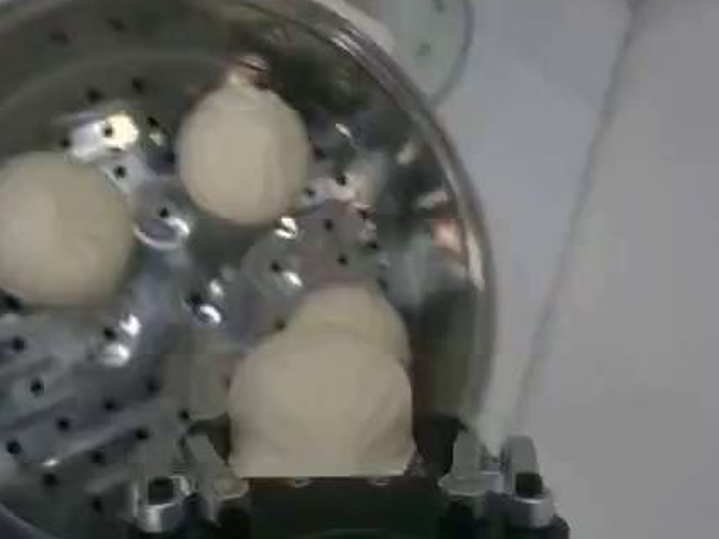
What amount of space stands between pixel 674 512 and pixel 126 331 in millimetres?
380

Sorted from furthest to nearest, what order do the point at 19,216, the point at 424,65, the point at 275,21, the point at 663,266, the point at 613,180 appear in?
the point at 613,180 > the point at 424,65 > the point at 663,266 > the point at 275,21 > the point at 19,216

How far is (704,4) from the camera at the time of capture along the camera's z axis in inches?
24.61

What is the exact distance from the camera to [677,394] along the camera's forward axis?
1.419 ft

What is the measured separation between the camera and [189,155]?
280mm

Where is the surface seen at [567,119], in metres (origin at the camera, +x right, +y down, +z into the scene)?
(0.228, -0.165, 0.647)

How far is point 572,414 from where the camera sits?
50.8 centimetres

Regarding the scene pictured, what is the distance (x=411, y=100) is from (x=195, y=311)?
16.1 cm

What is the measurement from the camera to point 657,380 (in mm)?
453

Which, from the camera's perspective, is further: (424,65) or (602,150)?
(602,150)

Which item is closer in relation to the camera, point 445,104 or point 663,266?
point 663,266

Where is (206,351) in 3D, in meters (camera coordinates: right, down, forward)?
(-0.086, 0.046, 0.300)

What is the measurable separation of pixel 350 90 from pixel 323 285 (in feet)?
0.364

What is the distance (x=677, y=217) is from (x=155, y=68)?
449mm

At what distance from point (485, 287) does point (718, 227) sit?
283 mm

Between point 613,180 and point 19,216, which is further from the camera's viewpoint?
point 613,180

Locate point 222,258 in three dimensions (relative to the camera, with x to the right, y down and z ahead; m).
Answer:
(-0.079, -0.006, 0.311)

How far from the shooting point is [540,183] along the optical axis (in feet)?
2.023

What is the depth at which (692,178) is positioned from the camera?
0.522 metres

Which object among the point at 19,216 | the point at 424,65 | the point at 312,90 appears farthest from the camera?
the point at 424,65

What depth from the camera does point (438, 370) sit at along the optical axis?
30.8 cm

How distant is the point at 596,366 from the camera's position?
0.512 m

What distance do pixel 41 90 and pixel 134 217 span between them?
0.265 ft
